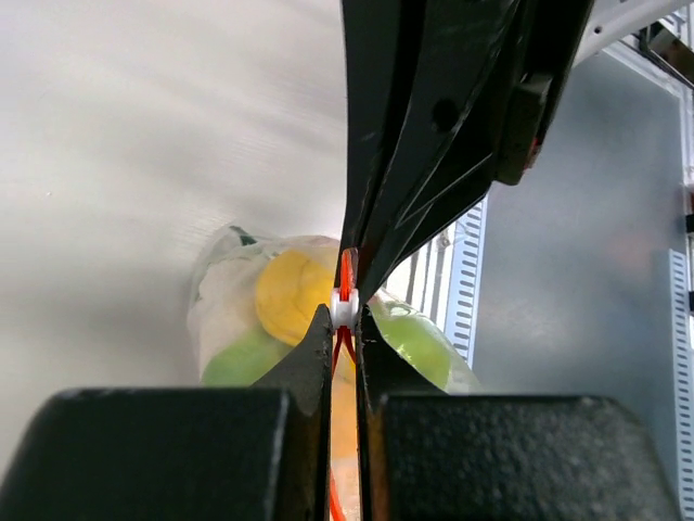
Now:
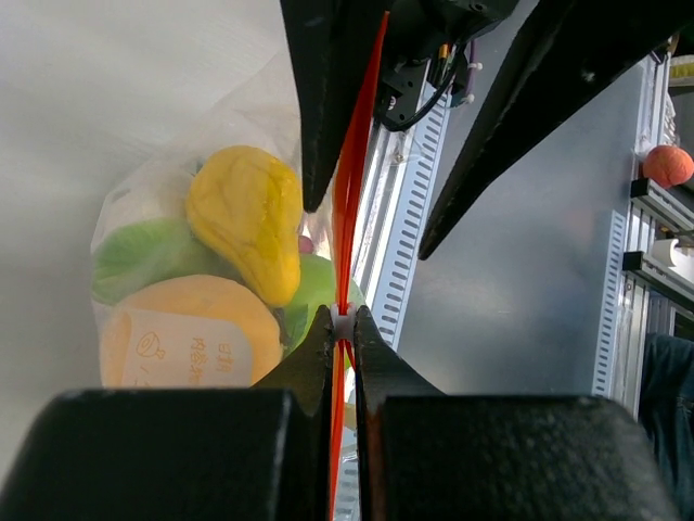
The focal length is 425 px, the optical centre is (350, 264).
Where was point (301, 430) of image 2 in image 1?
on the gripper
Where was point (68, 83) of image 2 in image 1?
[150, 234]
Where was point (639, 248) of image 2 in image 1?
out of view
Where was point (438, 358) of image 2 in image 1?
hidden
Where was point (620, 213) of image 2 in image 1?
[678, 251]
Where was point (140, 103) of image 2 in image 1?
[209, 239]
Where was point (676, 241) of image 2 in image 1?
out of view
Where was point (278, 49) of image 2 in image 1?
[322, 163]
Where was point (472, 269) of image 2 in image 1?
[530, 337]
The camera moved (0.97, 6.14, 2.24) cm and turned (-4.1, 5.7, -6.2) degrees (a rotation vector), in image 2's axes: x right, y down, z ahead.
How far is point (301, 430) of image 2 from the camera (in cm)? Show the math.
Match in image 1: it moves with the camera, so can't triangulate
Depth ~ 4.6 cm
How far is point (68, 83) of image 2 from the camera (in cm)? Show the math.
Match in image 1: (150, 234)
Lens distortion: small
Without the rotation = (150, 234) rotated by (4.1, -5.7, 6.2) degrees = (100, 175)
Shift in y = 175 - 83 = 92 px
Pixels from centre = 175 - 264 = -89 px
Depth = (focal length * move down - pixels from centre * move ahead) / shift = (425 * 6.14 - (-89) * 2.24) / 92 = (2609.5 - (-199.36)) / 92 = 2808.86 / 92 = 30.5 cm
